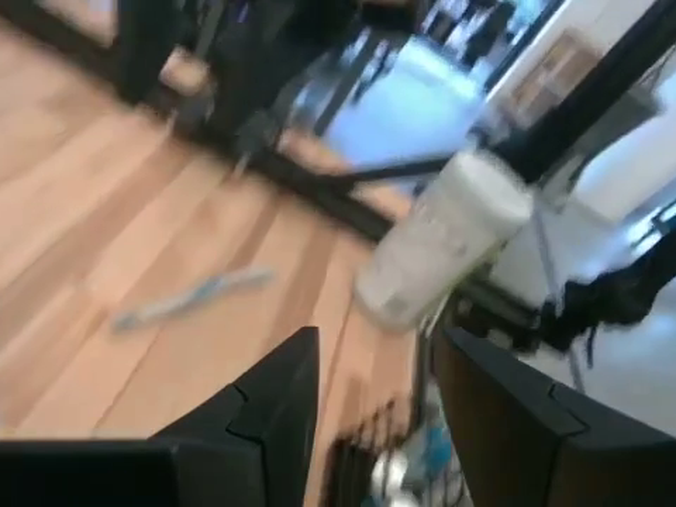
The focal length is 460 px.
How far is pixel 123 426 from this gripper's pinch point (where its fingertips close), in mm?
319

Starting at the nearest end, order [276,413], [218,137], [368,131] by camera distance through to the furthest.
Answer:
[276,413], [218,137], [368,131]

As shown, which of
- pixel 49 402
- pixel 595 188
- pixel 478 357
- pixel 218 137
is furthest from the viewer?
pixel 595 188

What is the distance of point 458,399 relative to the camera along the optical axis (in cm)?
9.0

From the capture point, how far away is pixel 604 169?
377.2cm

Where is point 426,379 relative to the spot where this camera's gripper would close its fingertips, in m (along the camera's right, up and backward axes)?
(0.095, -0.132, -0.439)

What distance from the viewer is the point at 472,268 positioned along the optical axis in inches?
19.97

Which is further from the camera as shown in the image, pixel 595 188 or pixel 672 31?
pixel 595 188

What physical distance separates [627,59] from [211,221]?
0.486 metres

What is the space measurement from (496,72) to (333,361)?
4.471m

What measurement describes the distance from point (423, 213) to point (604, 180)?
3.996 m

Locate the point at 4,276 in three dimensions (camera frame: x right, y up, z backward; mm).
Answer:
(-278, -19, -378)

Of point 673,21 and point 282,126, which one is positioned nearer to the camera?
point 673,21

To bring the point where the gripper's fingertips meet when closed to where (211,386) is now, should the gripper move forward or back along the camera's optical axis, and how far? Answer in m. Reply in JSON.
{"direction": "forward", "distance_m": 0.299}

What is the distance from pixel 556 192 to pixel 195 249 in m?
2.213

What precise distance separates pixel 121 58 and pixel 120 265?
0.285 meters

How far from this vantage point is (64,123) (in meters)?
0.525

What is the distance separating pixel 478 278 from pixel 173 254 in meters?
0.473

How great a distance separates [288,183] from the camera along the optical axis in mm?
645

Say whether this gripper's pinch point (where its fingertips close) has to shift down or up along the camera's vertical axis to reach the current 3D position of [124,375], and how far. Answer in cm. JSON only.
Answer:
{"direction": "down", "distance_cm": 8.1}

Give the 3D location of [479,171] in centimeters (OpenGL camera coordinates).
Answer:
(15.1, 8.8, -48.7)

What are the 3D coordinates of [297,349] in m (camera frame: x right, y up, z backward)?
(-0.008, -0.019, -0.089)

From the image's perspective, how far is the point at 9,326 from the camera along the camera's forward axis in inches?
13.97

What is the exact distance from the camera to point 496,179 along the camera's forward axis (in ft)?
1.619

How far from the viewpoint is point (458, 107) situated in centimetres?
394.1

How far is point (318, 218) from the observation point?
2.143 ft

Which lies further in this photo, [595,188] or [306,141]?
[595,188]
